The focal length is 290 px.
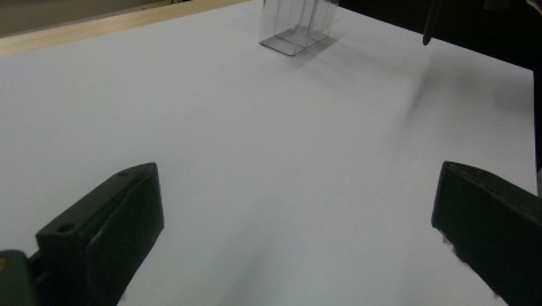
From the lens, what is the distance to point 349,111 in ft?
1.07

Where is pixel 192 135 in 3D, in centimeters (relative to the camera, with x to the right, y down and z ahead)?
(-7.0, -1.5, 25.7)

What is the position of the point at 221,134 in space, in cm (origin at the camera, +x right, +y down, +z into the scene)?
(-4.5, -1.7, 26.4)

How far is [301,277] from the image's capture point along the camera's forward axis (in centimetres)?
17.8

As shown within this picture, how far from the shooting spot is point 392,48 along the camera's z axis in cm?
48.9

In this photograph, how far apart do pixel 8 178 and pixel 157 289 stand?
13.5 centimetres

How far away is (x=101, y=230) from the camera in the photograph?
6.2 centimetres

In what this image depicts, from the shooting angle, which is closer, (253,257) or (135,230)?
(135,230)

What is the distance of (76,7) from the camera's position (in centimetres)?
133.0

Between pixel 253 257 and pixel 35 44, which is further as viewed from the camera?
pixel 35 44

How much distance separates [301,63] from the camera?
397mm

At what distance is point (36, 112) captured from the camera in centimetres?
24.7

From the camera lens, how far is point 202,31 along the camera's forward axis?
42.4 cm

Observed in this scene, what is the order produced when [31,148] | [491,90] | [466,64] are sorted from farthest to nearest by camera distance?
[466,64] > [491,90] > [31,148]

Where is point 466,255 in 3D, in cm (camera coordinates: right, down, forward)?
(4.8, 2.6, 7.2)

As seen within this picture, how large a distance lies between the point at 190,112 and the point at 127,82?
84mm

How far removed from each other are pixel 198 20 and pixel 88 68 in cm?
20.1

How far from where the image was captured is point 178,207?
0.657 ft

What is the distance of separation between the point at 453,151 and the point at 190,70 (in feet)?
0.99

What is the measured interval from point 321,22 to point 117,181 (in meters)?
0.42

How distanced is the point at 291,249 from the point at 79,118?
21.1 centimetres

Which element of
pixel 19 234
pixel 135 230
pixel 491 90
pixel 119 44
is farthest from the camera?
pixel 491 90

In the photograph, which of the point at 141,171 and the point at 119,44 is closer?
the point at 141,171
